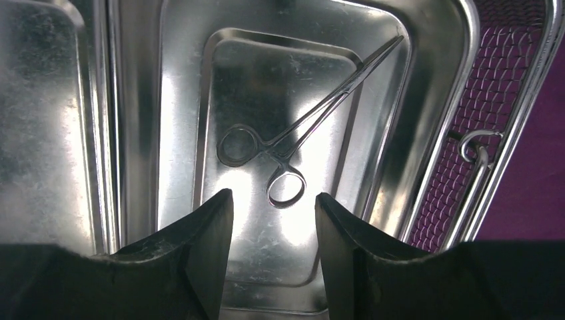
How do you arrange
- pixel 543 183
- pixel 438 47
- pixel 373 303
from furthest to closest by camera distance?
pixel 543 183 > pixel 438 47 > pixel 373 303

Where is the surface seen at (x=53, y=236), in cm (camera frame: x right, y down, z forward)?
(-15.5, 5.0, 19.6)

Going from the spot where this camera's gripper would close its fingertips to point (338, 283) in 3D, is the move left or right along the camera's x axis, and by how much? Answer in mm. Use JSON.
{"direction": "right", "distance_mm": 22}

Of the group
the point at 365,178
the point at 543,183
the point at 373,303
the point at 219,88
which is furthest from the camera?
the point at 543,183

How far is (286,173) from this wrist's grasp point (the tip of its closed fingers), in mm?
44

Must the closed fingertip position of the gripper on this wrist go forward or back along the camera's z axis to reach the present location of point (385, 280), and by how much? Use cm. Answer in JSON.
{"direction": "back", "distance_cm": 9.6}

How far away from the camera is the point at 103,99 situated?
6.56 inches

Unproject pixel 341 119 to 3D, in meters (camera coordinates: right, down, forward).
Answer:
(0.039, -0.028, 0.182)

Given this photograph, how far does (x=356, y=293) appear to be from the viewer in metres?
0.072

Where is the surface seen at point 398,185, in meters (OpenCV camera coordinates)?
(0.071, 0.013, 0.171)

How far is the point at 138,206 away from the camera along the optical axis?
0.182m

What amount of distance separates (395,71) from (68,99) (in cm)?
19.3

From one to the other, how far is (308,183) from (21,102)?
17.9cm

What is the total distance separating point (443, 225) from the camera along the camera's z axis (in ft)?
0.491

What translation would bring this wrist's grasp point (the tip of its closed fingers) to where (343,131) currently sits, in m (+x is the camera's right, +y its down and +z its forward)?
(0.044, -0.039, 0.035)

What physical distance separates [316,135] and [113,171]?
12.9 centimetres

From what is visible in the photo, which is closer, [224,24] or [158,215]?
[224,24]

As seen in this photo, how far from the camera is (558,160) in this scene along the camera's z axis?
0.211 meters

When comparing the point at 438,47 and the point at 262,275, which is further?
the point at 262,275

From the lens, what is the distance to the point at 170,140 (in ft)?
0.590

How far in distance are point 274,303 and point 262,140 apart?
135 mm

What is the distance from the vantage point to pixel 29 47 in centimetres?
15.6

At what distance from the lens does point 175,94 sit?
6.72 inches

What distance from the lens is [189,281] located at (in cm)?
7.5

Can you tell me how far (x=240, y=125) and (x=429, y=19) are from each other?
116 millimetres
